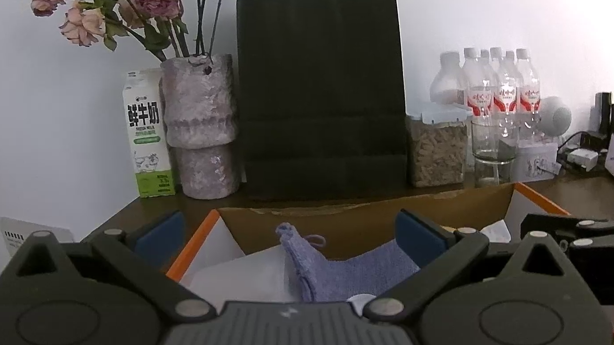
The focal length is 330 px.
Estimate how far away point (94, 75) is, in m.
0.652
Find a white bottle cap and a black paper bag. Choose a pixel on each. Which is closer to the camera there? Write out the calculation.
White bottle cap: pixel (449, 58), depth ≈ 56.6 cm
Black paper bag: pixel (321, 76), depth ≈ 49.2 cm
Comparison: 49.2 < 56.6
Answer: black paper bag
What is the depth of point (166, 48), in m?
0.540
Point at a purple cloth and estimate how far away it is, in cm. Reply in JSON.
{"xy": [377, 270], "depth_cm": 23.4}
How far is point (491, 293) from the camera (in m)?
0.055
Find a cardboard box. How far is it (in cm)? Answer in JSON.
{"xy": [230, 234], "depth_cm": 32.8}
